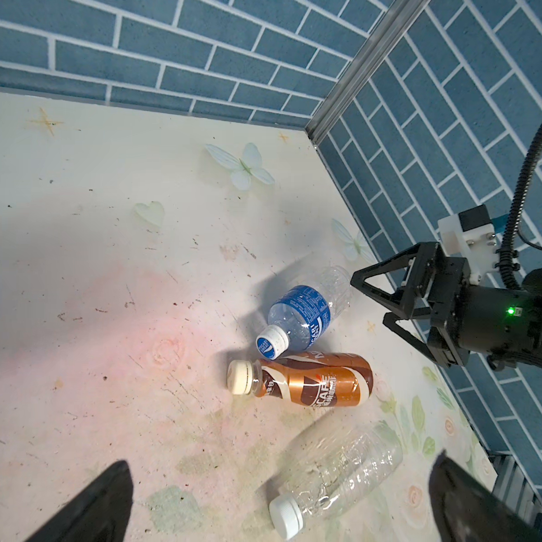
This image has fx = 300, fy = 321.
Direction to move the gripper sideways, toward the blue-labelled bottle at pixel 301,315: right.
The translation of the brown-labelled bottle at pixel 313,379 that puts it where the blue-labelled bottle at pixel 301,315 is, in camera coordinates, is 1.2 cm to the left, 6.3 cm up and 1.6 cm forward.
